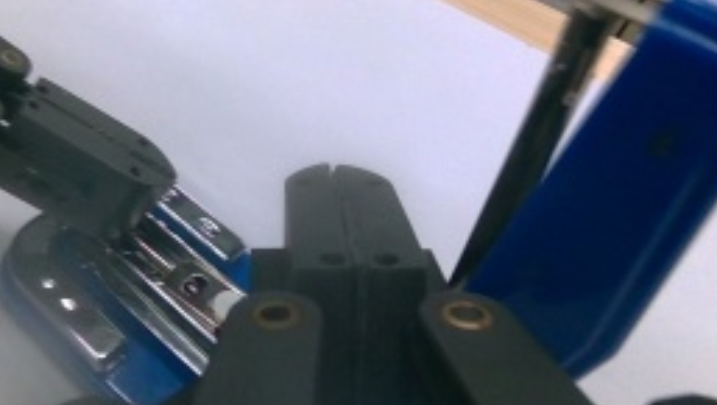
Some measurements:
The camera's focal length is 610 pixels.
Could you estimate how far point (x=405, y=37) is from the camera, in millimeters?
Approx. 296 millimeters.
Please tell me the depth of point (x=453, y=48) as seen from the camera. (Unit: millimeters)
Approx. 300 millimeters.
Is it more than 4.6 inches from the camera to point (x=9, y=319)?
Yes.
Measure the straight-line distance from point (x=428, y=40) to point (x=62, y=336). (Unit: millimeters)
Approx. 221 millimeters.
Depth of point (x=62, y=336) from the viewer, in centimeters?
Approx. 13.9 centimeters.
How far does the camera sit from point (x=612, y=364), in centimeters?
Approx. 19.9 centimeters.
